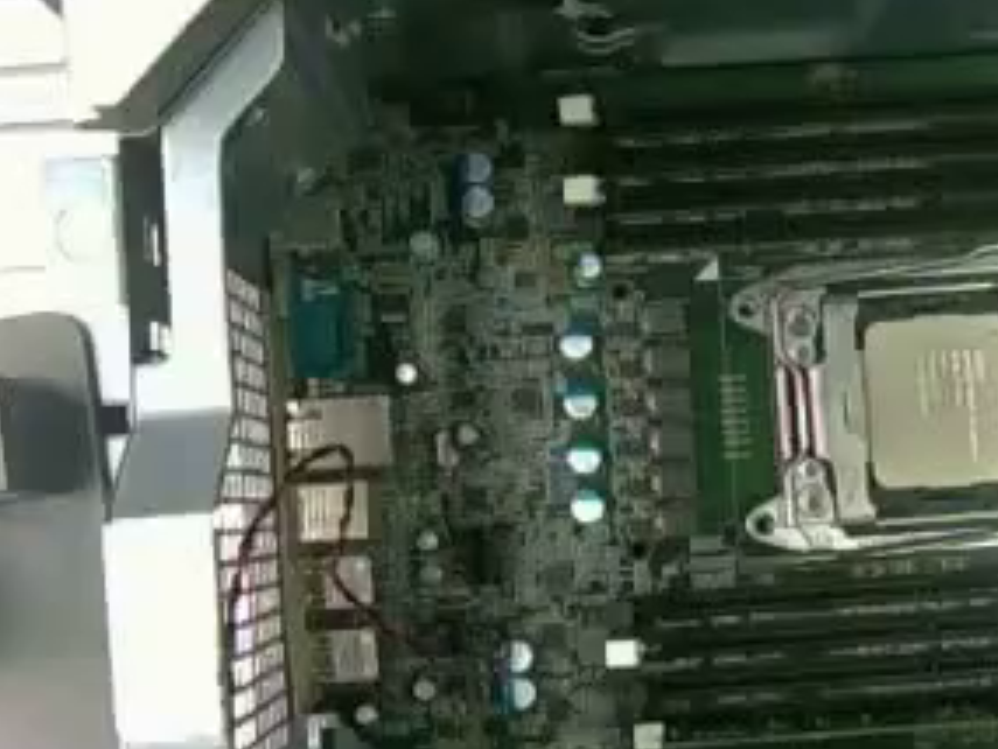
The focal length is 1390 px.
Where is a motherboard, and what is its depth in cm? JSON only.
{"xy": [859, 530], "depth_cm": 35.4}
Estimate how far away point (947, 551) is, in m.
0.356
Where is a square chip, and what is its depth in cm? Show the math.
Location: (943, 372)
Endpoints: (941, 316), (955, 487)
Span in the image = √((955 - 941)² + (487 - 316)²) = 172 px
Physical span ≈ 4.3 cm
Depth = focal length · physical span / span in the image = 1390 · 4.3 / 172 = 34.8 cm
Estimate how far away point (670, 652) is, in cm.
35.1
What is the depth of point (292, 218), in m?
0.334
